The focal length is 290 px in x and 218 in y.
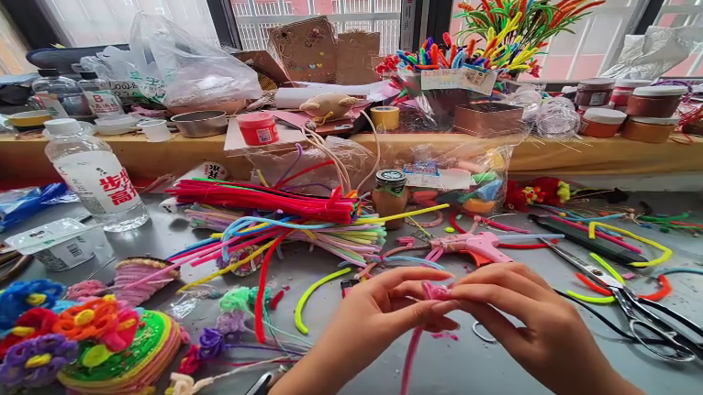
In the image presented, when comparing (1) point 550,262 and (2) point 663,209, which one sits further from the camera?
(2) point 663,209

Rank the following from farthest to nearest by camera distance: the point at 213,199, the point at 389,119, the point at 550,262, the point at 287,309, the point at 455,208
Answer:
the point at 389,119 > the point at 455,208 > the point at 213,199 > the point at 550,262 > the point at 287,309

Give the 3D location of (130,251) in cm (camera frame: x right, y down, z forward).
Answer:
(-33.4, 10.4, 47.9)

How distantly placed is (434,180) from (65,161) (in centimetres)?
51.9

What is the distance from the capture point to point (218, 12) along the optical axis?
2.912ft

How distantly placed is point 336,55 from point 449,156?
789mm

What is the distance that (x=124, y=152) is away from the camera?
24.02 inches

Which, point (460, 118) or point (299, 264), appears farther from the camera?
point (460, 118)

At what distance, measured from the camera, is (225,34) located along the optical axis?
0.94 metres

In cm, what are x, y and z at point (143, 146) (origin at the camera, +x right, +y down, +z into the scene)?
(-41.0, -13.8, 58.9)

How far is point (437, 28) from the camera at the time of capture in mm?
853

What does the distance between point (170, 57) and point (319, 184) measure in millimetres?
474

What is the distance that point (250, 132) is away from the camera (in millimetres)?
464

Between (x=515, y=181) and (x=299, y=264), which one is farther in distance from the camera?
(x=515, y=181)

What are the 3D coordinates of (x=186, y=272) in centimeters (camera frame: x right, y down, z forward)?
(-21.3, 12.6, 41.2)

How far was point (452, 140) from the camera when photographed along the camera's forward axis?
483 mm

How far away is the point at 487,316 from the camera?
21.4 cm

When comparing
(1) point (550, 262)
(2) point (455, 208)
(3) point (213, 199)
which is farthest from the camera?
(2) point (455, 208)

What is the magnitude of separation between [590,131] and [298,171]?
542mm

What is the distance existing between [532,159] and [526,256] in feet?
0.73

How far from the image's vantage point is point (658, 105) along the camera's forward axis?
1.437 ft

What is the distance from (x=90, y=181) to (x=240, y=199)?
0.642ft

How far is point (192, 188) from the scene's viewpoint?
482mm
